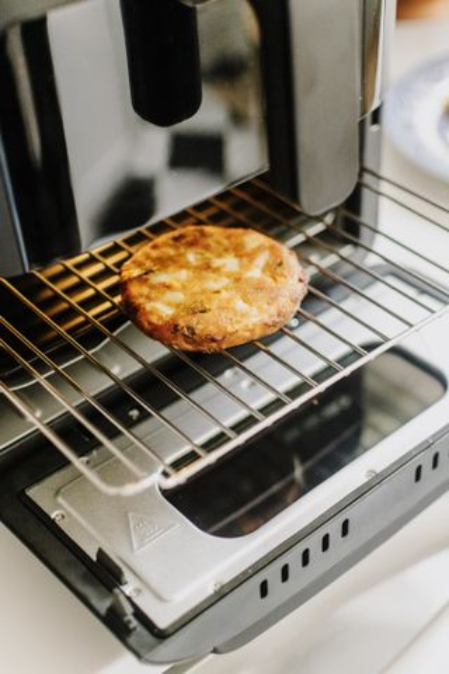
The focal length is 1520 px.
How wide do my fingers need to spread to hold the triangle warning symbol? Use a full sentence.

The width across the triangle warning symbol works out to 0.9 inches.

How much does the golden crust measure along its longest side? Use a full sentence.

The estimate for the length of the golden crust is 4.1 inches.

